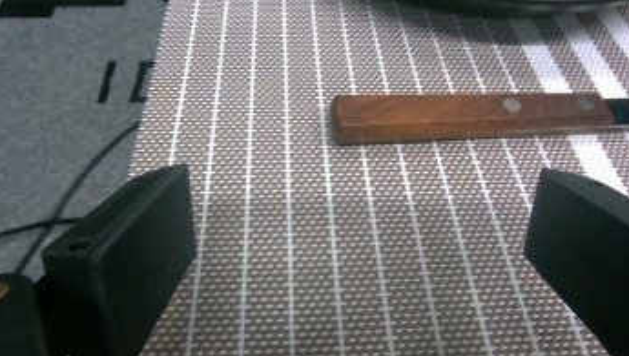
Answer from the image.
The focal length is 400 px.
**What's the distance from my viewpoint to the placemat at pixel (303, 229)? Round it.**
12 cm

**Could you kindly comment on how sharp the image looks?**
The image is a little soft and grainy, but the main objects are still clear enough to make out.

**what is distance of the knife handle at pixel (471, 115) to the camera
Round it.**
13 cm

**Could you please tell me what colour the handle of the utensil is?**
The handle is brown.

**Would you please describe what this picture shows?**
A utensil with a wooden handle lies on a woven, striped mat, with dark gripper fingers at the left and right edges, part of a dark object at the top, and a grey surface with a black cable on the left.

